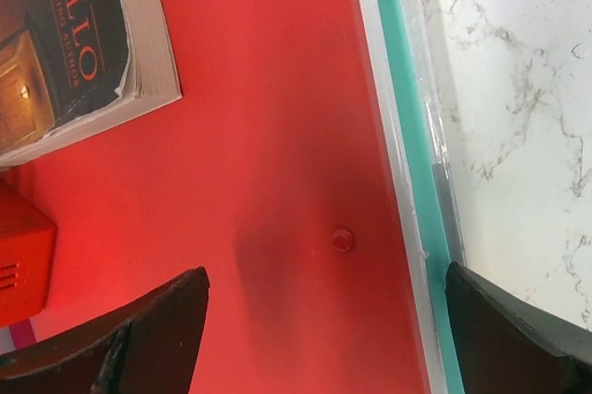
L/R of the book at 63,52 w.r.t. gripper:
left
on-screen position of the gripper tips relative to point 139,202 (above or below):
below
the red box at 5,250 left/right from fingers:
15.5 cm left
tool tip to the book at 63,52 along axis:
8.0 cm
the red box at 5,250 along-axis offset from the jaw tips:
4.6 cm
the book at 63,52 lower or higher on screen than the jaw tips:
higher
